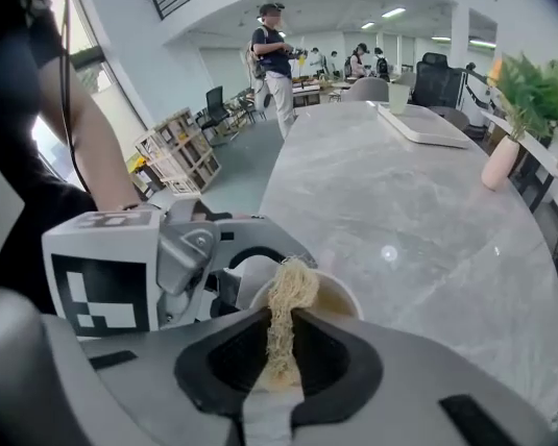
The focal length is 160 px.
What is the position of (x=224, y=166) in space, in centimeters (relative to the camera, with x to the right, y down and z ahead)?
(-73.6, -77.2, 202.2)

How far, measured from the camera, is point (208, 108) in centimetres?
208.7

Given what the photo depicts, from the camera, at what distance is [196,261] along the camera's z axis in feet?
0.273

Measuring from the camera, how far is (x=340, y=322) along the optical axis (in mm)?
73

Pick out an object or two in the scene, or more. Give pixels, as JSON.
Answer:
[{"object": "cup", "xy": [339, 289]}]

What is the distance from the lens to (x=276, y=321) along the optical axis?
96 mm

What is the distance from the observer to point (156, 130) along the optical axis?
1151 mm

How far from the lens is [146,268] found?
0.066 metres

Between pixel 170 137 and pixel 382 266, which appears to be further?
pixel 170 137

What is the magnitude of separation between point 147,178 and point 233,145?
1.435 metres

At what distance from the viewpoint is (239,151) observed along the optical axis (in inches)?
87.44

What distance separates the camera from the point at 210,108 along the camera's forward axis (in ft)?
6.899

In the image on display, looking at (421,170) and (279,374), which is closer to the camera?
(279,374)

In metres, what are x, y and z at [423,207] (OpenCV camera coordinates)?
(0.249, -0.028, 0.212)

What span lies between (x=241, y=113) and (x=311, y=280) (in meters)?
4.217

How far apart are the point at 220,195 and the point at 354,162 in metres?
1.533

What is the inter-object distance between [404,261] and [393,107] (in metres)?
0.580

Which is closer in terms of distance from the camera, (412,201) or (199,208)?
(199,208)
